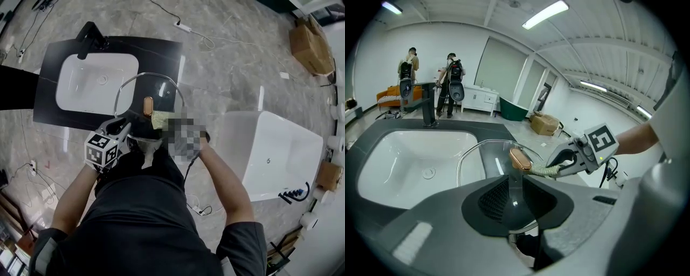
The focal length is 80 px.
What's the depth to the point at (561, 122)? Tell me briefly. 2.95 m from the camera.
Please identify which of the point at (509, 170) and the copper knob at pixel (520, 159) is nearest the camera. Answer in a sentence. The copper knob at pixel (520, 159) is in front.
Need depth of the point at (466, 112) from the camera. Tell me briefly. About 2.28 m from the camera.
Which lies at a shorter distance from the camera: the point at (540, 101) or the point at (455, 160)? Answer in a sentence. The point at (455, 160) is closest.
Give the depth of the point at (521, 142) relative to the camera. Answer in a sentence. Its depth is about 1.95 m.
